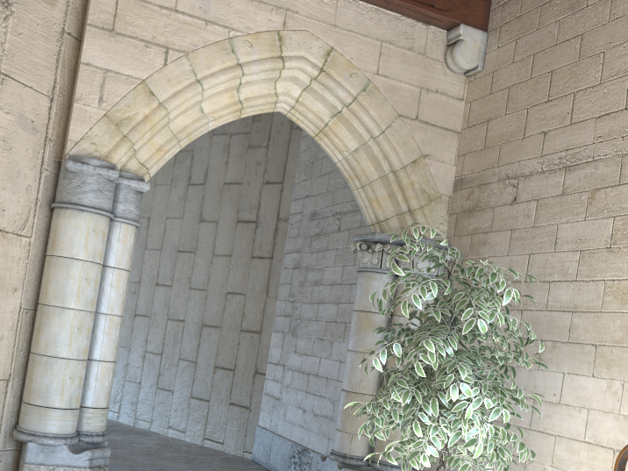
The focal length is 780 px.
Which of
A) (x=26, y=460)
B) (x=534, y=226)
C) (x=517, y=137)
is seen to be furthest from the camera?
(x=517, y=137)

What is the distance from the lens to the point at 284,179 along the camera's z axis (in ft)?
22.8

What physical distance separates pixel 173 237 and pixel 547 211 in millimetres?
4704

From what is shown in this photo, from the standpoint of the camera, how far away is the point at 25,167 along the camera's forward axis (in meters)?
3.62

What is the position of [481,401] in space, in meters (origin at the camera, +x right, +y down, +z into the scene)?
(0.62, 0.61, 2.85)

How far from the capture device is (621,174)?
11.0 feet

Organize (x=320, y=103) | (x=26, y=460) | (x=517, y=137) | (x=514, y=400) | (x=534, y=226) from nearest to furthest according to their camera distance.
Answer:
1. (x=514, y=400)
2. (x=26, y=460)
3. (x=534, y=226)
4. (x=517, y=137)
5. (x=320, y=103)

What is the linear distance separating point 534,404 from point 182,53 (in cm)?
238

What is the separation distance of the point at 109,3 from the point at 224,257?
3.66 metres

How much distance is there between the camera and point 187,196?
7691mm

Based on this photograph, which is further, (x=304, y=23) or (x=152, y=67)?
(x=304, y=23)

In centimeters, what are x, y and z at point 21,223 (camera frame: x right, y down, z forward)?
(-136, -6, 361)

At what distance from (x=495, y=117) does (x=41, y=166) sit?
2360 millimetres

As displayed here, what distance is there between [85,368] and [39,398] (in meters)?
0.26

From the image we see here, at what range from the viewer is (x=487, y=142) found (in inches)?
169

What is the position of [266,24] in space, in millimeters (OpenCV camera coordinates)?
(-249, -1085, 4122)

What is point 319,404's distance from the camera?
5.55 m

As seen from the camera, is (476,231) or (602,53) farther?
(476,231)

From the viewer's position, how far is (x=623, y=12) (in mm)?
3552

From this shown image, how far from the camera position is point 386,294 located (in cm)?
317

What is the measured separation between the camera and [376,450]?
4.26 m

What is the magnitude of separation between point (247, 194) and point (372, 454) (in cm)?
439

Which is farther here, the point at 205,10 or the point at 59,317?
the point at 205,10
